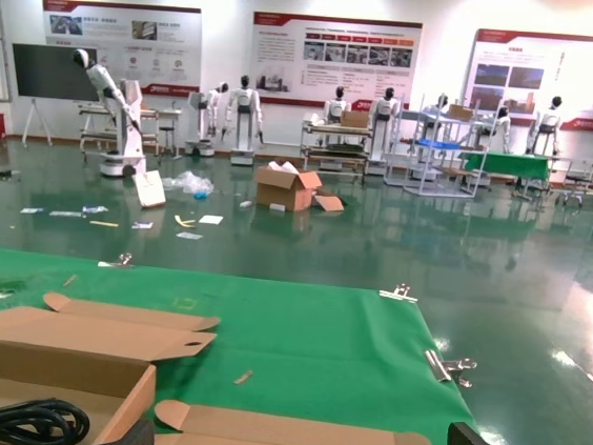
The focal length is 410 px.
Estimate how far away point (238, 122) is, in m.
5.96
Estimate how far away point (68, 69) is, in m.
6.18
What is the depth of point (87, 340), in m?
0.55
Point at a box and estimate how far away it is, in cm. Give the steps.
Pixel: (282, 188)
Opposite edges: (256, 186), (312, 192)
Size in pixels = √((312 - 256)² + (192 - 186)²) = 56 px
Real size ≈ 61.9 cm
Depth = focal length · real size / size in pixels = 410 · 61.9 / 56 = 453.2 cm
